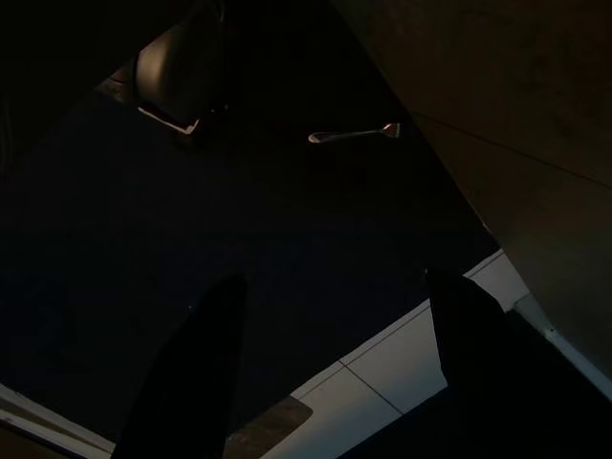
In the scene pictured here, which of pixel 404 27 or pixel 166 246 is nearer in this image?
pixel 404 27

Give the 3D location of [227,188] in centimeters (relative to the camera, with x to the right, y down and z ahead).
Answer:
(-12.7, -5.8, 62.5)

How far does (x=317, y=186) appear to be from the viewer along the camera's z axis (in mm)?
641

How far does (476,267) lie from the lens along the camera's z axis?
0.750 meters

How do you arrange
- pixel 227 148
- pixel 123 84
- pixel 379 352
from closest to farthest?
pixel 123 84 < pixel 227 148 < pixel 379 352

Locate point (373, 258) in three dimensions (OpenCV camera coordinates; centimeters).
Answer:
(12.4, 6.2, 71.4)

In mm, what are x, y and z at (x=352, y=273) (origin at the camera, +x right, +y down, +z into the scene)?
(86, 92, 723)

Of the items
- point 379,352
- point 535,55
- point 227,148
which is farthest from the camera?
point 379,352

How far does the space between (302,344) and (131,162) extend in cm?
46.8

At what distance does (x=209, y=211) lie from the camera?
63.7 cm

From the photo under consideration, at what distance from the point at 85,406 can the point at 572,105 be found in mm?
914

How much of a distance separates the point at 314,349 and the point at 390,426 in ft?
1.063

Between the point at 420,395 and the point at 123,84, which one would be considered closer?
the point at 123,84

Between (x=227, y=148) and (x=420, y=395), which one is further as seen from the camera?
(x=420, y=395)

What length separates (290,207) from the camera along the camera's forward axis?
65.1 centimetres

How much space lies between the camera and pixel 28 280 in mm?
652

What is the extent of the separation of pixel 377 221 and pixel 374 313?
203mm

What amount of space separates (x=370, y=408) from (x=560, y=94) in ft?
2.757

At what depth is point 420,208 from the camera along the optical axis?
0.684 meters

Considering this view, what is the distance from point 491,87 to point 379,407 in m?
0.812

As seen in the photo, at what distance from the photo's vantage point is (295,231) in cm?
67.0

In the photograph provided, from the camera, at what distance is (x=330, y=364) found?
819mm

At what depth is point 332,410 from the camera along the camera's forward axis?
0.880m
